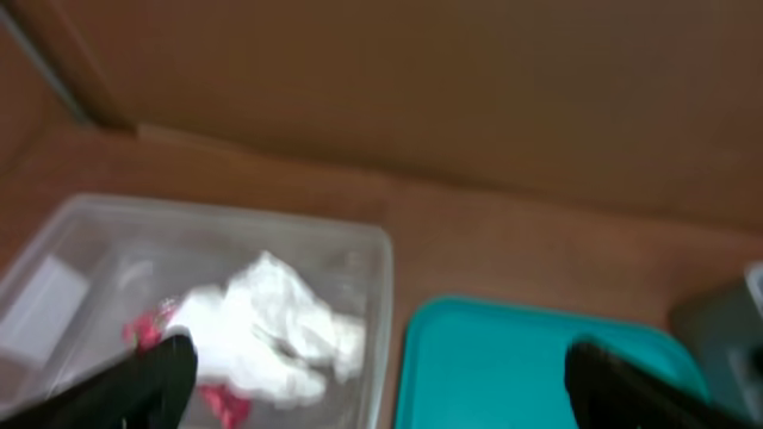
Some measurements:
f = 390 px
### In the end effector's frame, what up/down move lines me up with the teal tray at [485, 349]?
down: 23.4 centimetres

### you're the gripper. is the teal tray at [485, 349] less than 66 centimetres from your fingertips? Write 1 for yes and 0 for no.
1

